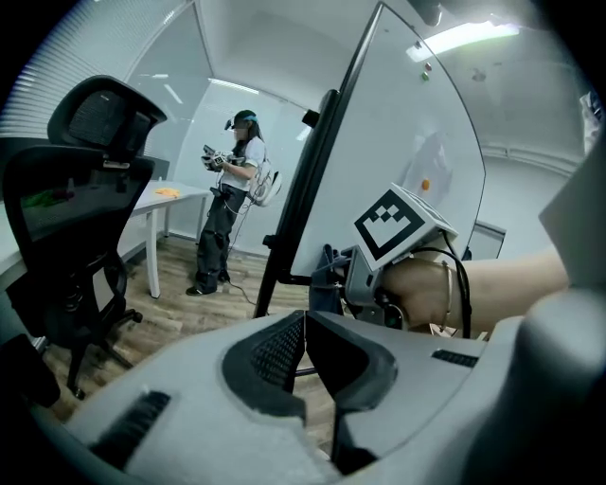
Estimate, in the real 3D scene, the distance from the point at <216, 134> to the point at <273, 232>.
5.2 feet.
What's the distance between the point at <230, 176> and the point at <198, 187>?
3.6 feet.
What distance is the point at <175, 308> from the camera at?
2.7 feet.
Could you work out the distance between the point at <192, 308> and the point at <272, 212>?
4.9 feet.
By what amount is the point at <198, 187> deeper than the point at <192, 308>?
2.4 feet.
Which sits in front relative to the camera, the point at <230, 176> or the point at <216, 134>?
The point at <230, 176>.
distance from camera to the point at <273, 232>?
6.8 feet.
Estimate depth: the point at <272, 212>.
6.5 feet.
